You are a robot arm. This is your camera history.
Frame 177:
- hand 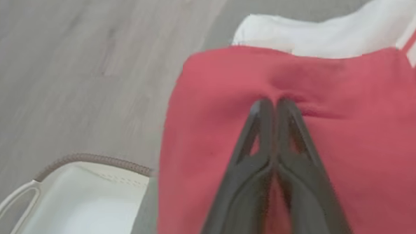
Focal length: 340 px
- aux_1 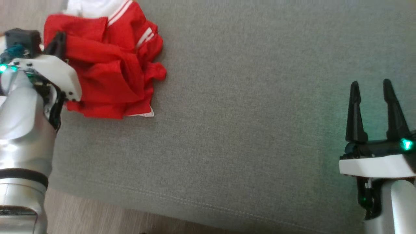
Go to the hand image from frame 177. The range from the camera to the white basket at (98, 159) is 56 centimetres.
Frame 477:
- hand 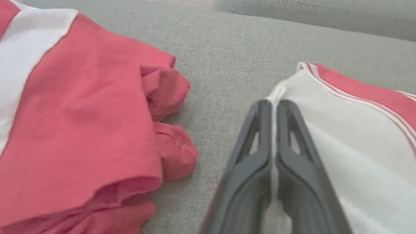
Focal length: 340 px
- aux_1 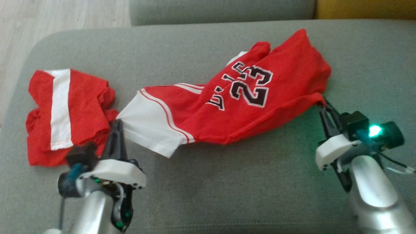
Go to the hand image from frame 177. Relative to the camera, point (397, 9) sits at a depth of 17 centimetres.
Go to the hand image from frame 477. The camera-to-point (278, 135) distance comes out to 9 centimetres.
